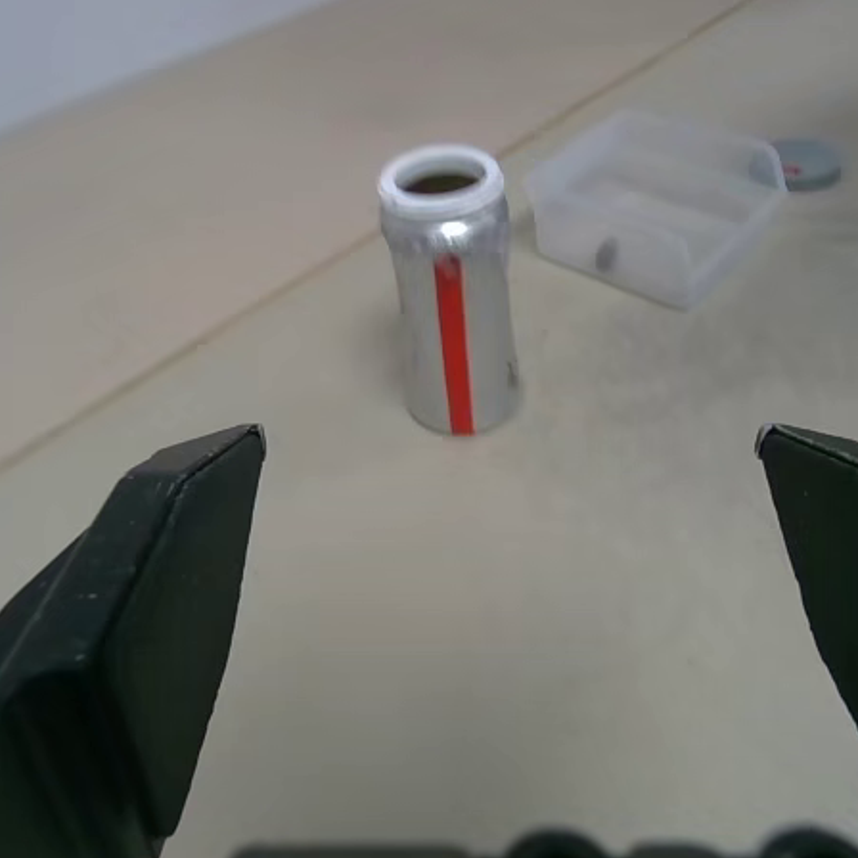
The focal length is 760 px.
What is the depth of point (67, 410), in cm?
34.0
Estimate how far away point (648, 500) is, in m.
0.27
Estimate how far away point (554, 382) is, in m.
0.32
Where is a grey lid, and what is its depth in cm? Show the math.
Position in the image: (807, 163)
Endpoints: (782, 168), (838, 158)
Span in pixels = √((838 − 782)² + (168 − 158)²) = 57 px
Real span ≈ 3.2 cm
Depth = focal length × real span ÷ span in pixels = 760 × 3.2 ÷ 57 = 42.7 cm
